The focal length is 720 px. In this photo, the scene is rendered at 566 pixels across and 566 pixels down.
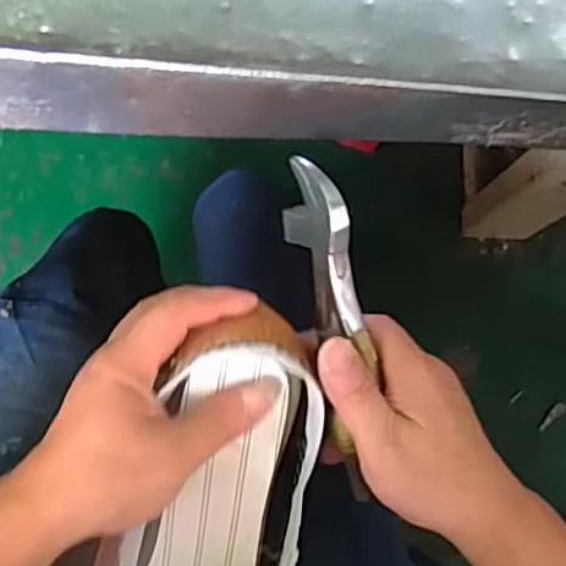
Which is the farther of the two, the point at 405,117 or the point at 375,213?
the point at 375,213

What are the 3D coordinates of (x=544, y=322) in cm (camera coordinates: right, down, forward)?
(39.2, 5.9, 108.1)

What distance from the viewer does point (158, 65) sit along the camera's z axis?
1.164 feet

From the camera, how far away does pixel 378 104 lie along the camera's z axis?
0.37 meters

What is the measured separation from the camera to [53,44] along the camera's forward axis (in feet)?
1.16

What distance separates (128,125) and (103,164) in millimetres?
700

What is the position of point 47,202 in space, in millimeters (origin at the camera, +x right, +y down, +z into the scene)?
(-344, -118, 1036)

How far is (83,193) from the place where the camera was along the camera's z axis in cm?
104.4

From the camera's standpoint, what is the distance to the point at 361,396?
0.34 m

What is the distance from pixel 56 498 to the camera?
31.6cm

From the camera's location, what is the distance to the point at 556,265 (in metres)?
1.09

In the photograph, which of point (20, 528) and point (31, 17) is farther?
point (31, 17)

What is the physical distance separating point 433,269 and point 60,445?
0.82 metres

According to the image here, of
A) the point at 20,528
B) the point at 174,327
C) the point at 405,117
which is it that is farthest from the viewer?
the point at 405,117

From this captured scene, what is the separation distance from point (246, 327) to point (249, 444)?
0.06 m

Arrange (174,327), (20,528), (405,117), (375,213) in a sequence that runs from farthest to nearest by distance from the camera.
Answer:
(375,213) → (405,117) → (174,327) → (20,528)

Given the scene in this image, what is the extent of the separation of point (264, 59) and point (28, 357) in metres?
0.27

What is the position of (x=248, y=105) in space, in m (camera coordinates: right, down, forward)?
(-0.018, -0.092, 0.370)

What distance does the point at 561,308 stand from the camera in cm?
108.4

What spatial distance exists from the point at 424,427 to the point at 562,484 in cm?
79.9

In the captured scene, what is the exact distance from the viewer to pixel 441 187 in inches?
41.61

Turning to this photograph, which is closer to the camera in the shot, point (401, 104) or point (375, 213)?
point (401, 104)

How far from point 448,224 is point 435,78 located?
28.42 inches
